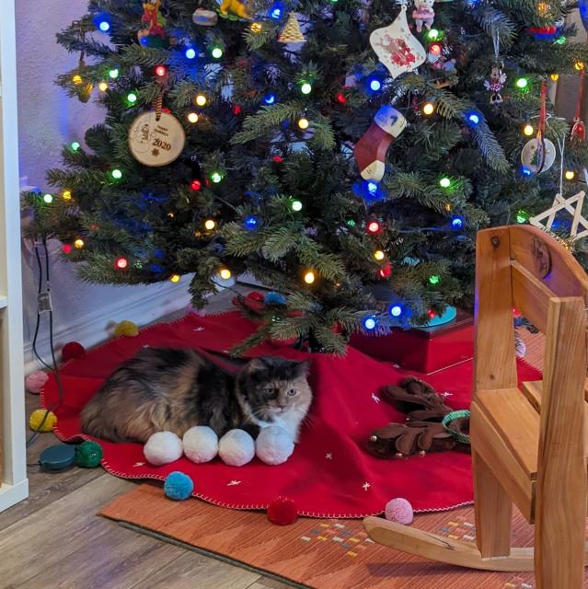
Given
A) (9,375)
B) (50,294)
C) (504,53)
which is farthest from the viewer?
(50,294)

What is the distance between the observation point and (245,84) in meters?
2.14

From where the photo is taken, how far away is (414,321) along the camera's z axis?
2.28 m

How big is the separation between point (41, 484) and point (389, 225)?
1039 mm

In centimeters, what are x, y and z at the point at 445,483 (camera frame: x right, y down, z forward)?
(35, 44, 206)

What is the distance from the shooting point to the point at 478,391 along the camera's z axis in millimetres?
1579

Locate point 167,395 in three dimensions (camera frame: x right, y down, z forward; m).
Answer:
(-0.31, 0.25, 2.21)

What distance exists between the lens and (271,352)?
8.80 ft

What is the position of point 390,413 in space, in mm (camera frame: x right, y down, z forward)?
(256, 316, 2361)

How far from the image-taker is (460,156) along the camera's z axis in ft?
7.41

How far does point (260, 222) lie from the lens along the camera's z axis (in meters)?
2.15

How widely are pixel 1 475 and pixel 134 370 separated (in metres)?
0.43

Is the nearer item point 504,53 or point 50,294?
point 504,53

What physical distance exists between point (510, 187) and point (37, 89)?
1374 millimetres

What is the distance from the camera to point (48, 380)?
2551mm

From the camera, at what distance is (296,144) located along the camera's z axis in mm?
2701

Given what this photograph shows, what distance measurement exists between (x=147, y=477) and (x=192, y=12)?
113cm

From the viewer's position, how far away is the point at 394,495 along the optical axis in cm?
201

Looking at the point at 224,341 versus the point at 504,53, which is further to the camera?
the point at 224,341

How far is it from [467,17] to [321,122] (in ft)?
1.54

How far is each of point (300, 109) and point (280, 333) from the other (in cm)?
53

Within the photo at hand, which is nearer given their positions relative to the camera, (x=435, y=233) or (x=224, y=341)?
(x=435, y=233)

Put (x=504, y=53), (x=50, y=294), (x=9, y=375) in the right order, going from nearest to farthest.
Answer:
1. (x=9, y=375)
2. (x=504, y=53)
3. (x=50, y=294)
